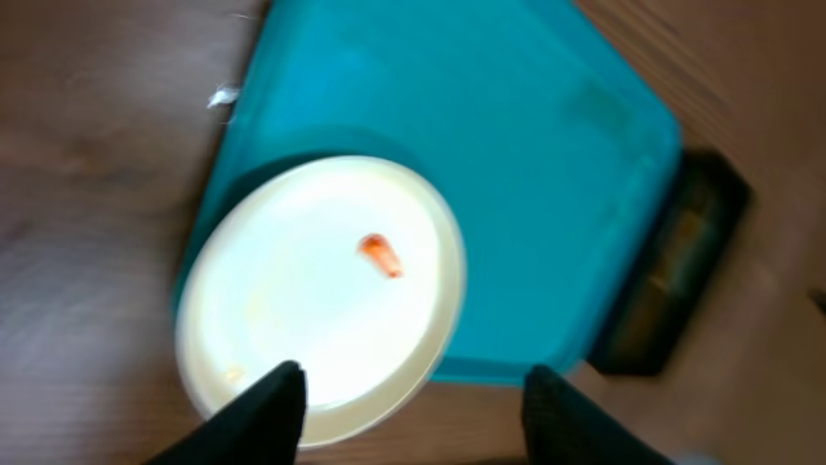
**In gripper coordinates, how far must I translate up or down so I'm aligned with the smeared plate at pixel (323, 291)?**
down: 3.1 inches

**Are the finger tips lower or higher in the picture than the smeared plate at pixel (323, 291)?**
lower

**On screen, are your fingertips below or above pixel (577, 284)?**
below

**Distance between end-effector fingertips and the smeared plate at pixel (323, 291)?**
7.1 inches

